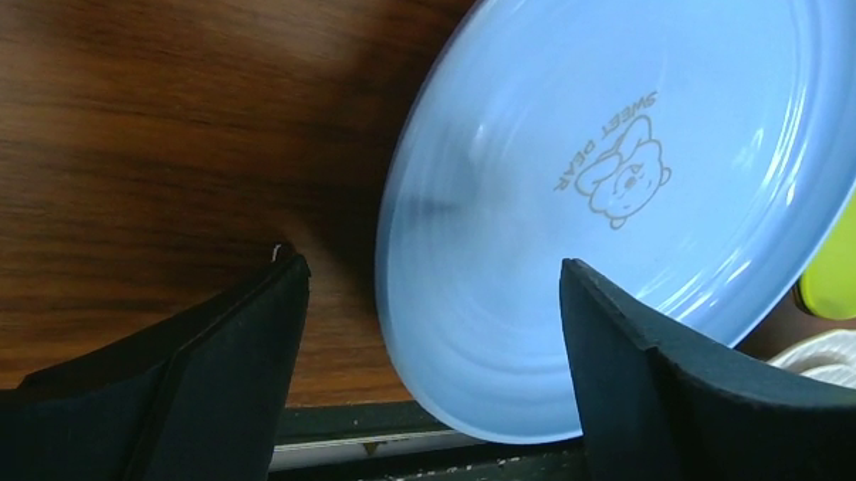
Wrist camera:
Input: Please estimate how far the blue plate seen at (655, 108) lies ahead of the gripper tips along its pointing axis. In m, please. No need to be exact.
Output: Estimated 0.06 m.
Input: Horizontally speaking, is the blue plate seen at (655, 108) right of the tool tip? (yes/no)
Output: Yes
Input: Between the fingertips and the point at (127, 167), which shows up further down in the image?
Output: The fingertips are further down in the image.
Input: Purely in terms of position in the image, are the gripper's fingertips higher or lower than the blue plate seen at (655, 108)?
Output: The gripper's fingertips are lower in the image.
